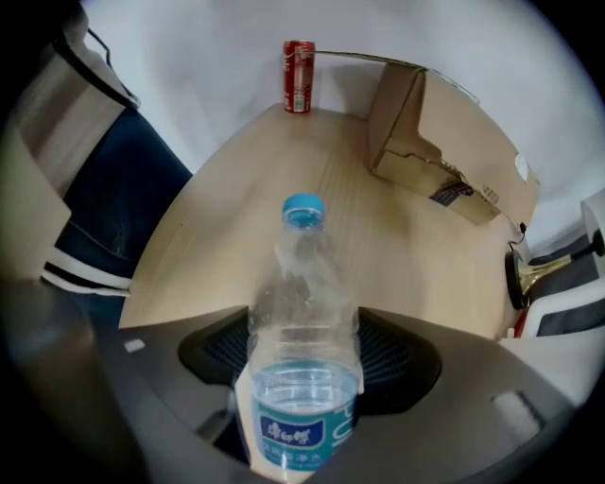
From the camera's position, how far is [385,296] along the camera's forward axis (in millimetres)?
181

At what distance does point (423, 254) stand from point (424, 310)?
0.095m

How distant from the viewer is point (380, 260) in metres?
0.203

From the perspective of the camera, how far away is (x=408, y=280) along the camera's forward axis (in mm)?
191

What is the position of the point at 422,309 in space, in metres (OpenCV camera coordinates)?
(0.184, 0.109, 0.173)

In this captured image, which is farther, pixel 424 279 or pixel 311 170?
pixel 311 170

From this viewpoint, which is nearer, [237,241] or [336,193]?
[237,241]

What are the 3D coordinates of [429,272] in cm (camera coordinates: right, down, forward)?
(21.6, 5.7, 19.7)

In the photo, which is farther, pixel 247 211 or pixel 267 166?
pixel 267 166

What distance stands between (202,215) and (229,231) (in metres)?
0.072

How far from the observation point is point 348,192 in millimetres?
253

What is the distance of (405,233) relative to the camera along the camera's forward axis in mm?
225

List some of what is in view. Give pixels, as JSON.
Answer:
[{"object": "red can", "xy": [298, 77]}, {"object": "clear water bottle", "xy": [302, 322]}]

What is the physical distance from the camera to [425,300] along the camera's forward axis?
17.9cm

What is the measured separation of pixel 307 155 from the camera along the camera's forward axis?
29.2cm

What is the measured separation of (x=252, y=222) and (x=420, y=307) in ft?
0.980

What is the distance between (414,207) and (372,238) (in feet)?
0.460
